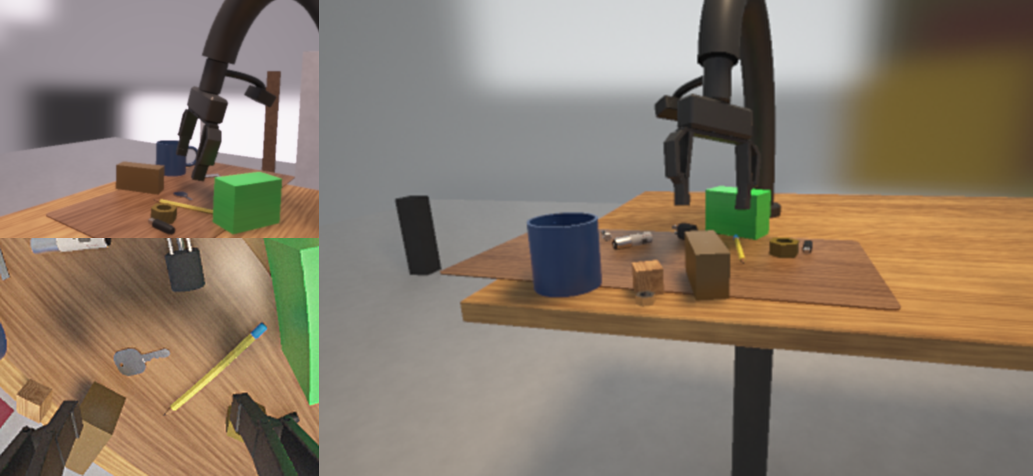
The camera's distance to the key located at (136, 360) comes out to 9.2 inches.
By my estimate, the block located at (96, 426) is 8.6 inches from the camera.
Looking at the cube located at (33, 401) and the plug located at (184, 266), the camera sits closer to the plug.
As the crow flies, the pencil located at (218, 366) to the key located at (136, 360) is 2.9 inches.
The depth gap between the battery located at (71, 239) and the farther surface at (177, 449) is 5.1 inches.
Looking through the camera, the pencil located at (218, 366) is about 8.8 inches away.
From the camera's viewpoint, the farther of the surface at (162, 354) and the surface at (256, 252) is the surface at (162, 354).
